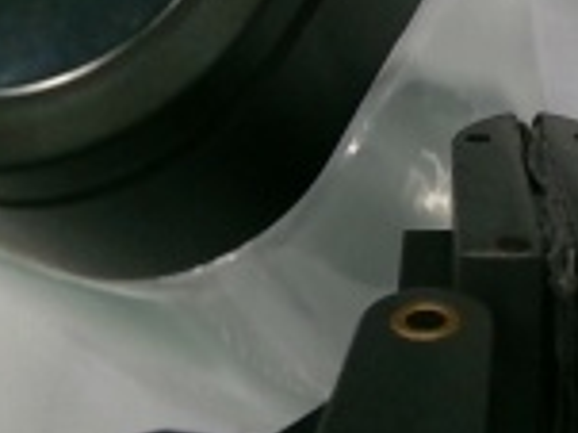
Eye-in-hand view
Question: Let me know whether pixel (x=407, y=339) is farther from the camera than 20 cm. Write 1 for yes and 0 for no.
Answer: 0

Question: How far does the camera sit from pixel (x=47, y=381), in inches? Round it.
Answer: About 6 in.

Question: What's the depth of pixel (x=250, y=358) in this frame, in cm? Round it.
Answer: About 13 cm.

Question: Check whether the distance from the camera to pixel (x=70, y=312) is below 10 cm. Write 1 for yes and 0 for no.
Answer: 0

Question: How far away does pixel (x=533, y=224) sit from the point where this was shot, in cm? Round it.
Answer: About 8 cm.

